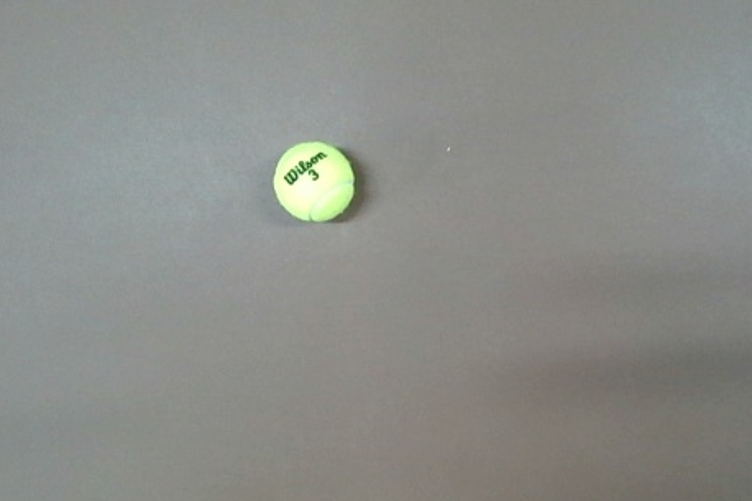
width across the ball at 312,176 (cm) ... 6.6
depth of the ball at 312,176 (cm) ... 53.4
